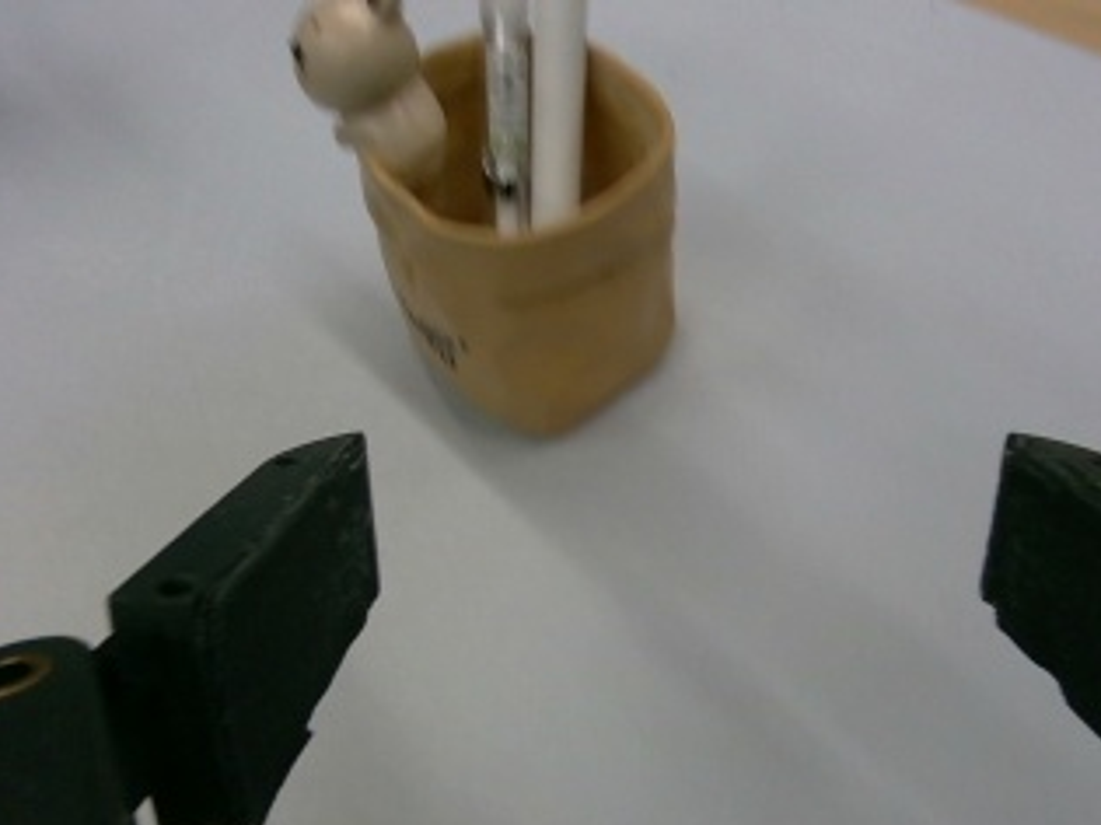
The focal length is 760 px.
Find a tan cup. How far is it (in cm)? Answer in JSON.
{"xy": [536, 309], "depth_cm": 16.8}
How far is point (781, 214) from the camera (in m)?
0.261
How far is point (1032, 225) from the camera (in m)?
0.251
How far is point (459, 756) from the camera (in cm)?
17.0
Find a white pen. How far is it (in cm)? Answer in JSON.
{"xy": [512, 141], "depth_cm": 18.7}
